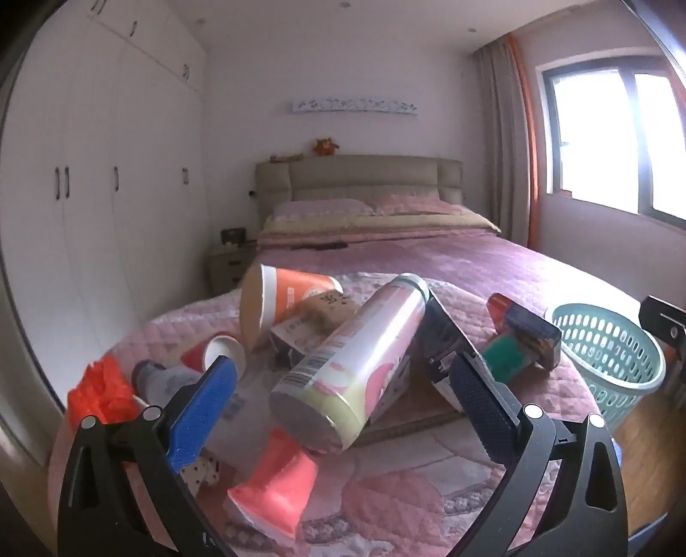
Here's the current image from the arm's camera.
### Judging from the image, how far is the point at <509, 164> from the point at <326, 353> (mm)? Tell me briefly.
The distance separating the point at <509, 164> and the point at <326, 353> is roughly 2584 mm.

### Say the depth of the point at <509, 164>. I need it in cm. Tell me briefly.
The distance from the camera to the point at <509, 164> is 188.5 cm.

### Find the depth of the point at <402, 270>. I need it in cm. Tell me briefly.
The z-distance from the camera to the point at <402, 270> is 106.2 cm.

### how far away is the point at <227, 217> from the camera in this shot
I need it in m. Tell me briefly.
From the lens, the point at <227, 217> is about 2.146 m away.

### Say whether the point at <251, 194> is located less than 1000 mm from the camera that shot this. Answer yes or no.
no

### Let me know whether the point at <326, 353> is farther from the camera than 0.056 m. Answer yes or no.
yes

